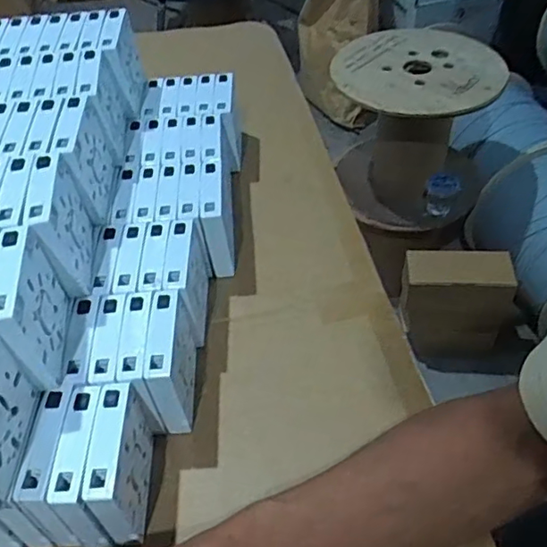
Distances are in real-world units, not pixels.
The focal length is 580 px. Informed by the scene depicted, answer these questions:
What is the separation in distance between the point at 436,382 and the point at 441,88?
24.98 inches

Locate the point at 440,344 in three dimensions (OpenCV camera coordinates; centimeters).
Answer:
(36.7, 15.6, 127.6)

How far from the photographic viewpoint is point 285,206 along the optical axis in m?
0.663

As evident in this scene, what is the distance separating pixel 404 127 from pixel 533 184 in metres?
0.351

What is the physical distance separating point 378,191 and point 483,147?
0.362 m

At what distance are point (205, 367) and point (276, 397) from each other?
7.3 cm

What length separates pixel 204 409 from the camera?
0.502 m

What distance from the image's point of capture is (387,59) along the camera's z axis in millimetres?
1211

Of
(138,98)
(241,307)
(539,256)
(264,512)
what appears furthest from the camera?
(539,256)

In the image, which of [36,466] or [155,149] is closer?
[36,466]

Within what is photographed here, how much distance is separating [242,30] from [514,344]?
880mm

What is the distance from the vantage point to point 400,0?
6.295 ft

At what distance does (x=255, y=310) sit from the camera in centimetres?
56.9

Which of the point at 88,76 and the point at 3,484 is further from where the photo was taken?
the point at 88,76

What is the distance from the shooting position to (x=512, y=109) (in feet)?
4.924

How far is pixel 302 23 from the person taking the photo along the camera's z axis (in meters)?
1.866

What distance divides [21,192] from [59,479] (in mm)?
212

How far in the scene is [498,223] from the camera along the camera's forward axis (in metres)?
1.338

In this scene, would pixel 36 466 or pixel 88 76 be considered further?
pixel 88 76

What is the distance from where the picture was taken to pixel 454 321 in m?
1.245

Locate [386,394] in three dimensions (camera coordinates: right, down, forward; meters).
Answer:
(0.097, 0.104, 0.499)

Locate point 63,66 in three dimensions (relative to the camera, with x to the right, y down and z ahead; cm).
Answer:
(-20.6, -20.3, 56.8)

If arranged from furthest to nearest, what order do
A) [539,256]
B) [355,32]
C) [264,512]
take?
[355,32] > [539,256] > [264,512]
